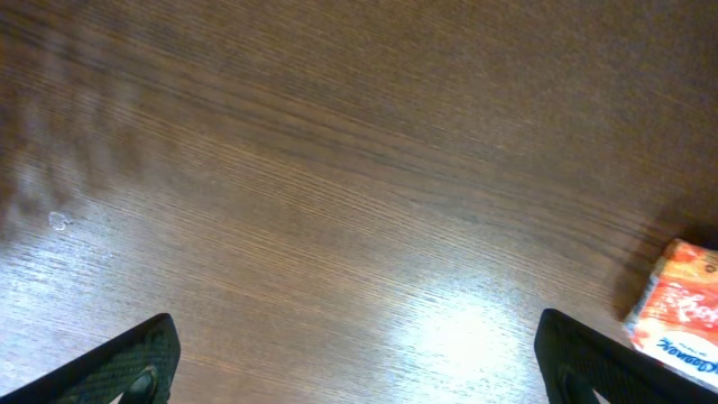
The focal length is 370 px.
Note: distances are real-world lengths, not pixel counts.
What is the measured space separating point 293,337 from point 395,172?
0.451ft

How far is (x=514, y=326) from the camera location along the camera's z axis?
0.257 meters

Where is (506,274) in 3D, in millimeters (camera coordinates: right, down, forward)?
(98, 48, 242)

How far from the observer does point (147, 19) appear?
0.186 metres

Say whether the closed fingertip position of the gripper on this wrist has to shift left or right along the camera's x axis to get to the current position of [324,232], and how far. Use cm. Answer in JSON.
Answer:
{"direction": "left", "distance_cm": 2.1}

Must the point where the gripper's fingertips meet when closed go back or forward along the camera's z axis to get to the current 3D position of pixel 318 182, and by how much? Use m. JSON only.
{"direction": "forward", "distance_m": 0.122}

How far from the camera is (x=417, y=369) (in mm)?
269

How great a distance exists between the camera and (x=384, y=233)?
0.755 feet

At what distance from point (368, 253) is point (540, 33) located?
15.8 cm

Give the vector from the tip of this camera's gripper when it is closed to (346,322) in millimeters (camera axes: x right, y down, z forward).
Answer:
(-9, 49, 158)

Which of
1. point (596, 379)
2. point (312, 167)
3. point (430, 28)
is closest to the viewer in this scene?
point (596, 379)

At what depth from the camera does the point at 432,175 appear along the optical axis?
218 millimetres

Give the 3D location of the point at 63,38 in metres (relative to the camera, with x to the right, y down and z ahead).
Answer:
(-0.155, -0.086, 0.188)

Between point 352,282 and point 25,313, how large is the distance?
0.224 metres

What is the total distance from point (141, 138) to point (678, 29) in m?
0.300

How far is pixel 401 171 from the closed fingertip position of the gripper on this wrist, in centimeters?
13.4

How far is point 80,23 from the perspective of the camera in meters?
0.186

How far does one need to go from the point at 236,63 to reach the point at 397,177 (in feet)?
0.359

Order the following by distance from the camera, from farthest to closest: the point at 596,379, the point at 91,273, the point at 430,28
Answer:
the point at 91,273, the point at 430,28, the point at 596,379

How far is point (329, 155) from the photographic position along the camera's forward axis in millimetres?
212

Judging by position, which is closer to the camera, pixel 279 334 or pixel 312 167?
pixel 312 167

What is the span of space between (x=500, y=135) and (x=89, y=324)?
0.299m

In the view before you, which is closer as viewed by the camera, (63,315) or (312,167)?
(312,167)

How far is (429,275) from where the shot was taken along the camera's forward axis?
24.1 cm

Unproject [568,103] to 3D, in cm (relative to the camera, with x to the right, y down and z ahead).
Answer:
(11.8, -5.6, 20.5)

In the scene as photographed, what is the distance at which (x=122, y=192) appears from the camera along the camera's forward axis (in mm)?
217
